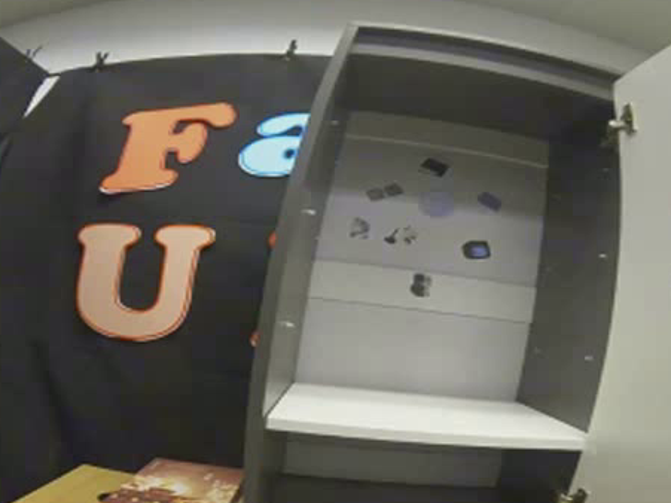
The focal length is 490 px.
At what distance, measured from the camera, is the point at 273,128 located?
109.8 cm

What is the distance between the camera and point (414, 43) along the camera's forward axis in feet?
2.160

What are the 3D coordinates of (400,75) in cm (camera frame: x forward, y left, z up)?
(72.0, -9.5, 32.9)

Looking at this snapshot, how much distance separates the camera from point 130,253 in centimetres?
102.2

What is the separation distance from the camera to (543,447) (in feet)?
1.481

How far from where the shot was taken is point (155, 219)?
104.0cm

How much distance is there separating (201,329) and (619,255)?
0.812 meters

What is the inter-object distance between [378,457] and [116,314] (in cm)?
67.4

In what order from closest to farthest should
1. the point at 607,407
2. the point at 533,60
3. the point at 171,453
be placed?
the point at 607,407, the point at 533,60, the point at 171,453

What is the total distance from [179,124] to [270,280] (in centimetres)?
81.6

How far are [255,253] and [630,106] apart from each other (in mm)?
773

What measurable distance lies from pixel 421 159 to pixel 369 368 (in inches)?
17.73

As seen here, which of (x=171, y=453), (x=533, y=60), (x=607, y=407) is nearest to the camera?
(x=607, y=407)

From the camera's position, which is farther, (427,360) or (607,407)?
(427,360)

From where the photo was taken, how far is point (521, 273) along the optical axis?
821 millimetres

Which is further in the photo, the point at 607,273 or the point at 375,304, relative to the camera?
the point at 375,304

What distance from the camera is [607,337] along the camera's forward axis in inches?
19.37

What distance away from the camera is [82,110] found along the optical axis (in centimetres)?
111.9

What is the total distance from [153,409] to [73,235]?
512mm

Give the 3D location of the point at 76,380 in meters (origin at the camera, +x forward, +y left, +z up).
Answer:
(0.966, 0.621, -0.303)

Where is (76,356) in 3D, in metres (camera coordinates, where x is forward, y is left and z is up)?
(0.977, 0.616, -0.240)

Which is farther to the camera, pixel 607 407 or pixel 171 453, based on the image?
pixel 171 453

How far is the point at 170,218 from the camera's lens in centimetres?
103.9
